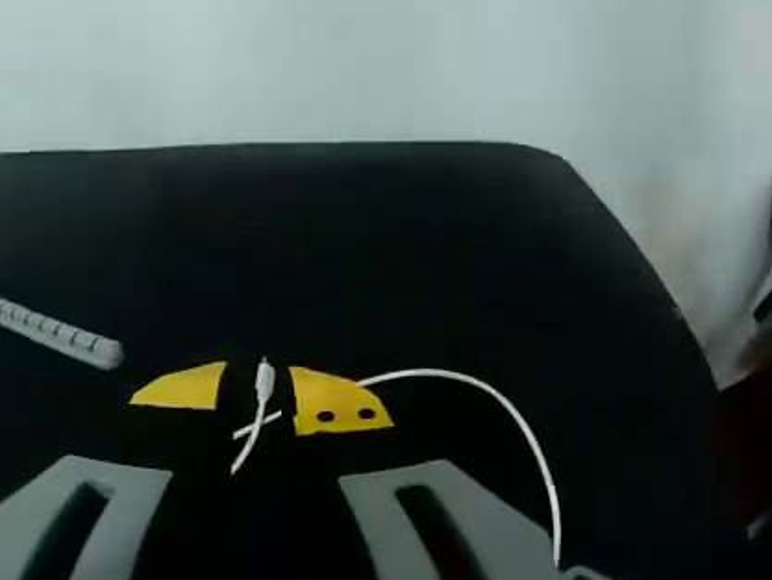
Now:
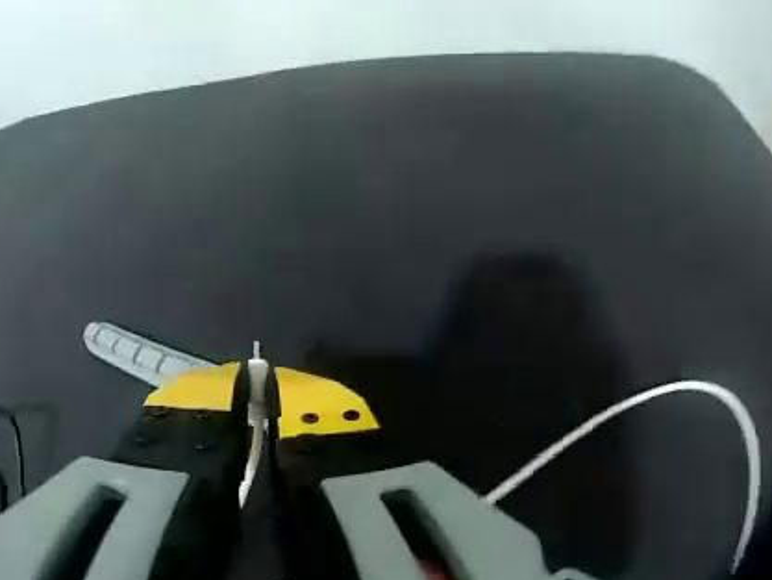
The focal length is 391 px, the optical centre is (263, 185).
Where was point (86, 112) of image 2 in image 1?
[17, 157]
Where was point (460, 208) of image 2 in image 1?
[271, 247]
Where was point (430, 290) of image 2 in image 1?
[232, 295]
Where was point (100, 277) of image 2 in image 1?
[11, 276]
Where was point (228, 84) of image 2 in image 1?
[134, 151]
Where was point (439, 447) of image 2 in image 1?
hidden
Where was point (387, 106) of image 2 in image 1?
[246, 177]
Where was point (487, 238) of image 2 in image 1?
[285, 266]
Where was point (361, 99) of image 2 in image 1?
[229, 171]
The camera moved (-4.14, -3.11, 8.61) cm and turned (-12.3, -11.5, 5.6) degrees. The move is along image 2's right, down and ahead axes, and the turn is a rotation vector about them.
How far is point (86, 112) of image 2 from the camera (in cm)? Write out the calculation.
Match in image 1: (17, 157)
Lens distortion: too large to triangulate
Depth by eye: about 54.3 cm
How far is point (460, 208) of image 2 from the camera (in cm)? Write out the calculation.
Match in image 1: (271, 247)
Lens distortion: too large to triangulate
Depth by eye: about 18.9 cm
